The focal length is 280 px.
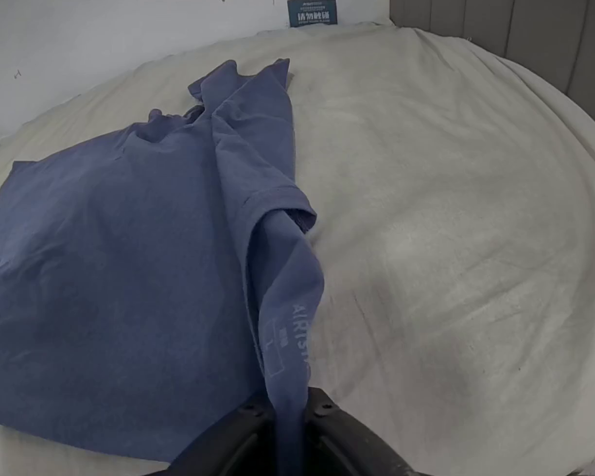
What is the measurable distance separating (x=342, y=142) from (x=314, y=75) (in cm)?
17.7

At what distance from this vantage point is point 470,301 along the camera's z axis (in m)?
0.131

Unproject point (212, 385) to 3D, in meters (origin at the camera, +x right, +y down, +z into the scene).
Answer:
(-0.044, 0.075, 0.123)

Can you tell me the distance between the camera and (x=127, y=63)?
0.827 metres

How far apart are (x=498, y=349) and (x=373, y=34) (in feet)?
2.229

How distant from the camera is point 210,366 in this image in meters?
0.129

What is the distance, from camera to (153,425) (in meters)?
0.112

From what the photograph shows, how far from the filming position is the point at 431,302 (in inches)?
5.27

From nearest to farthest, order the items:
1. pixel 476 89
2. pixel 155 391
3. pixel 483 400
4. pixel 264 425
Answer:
pixel 264 425 → pixel 483 400 → pixel 155 391 → pixel 476 89

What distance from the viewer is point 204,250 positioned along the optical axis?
0.561 ft

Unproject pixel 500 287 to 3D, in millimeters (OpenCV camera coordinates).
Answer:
(120, 26, 133)

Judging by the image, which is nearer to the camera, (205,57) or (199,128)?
(199,128)

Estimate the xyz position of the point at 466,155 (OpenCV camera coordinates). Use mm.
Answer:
(147, -76, 208)

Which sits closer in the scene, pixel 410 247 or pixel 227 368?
pixel 227 368

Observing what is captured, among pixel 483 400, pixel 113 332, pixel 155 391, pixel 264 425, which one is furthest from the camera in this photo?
pixel 113 332

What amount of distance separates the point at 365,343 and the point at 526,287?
0.362ft

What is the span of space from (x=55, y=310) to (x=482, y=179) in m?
0.347

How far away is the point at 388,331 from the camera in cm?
12.7

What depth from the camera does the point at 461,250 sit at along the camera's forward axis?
151 millimetres

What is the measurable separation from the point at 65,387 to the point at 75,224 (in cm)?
13.8

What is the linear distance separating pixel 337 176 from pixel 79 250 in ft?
0.698

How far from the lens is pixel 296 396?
0.087 metres

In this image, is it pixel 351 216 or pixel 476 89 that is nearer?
pixel 351 216
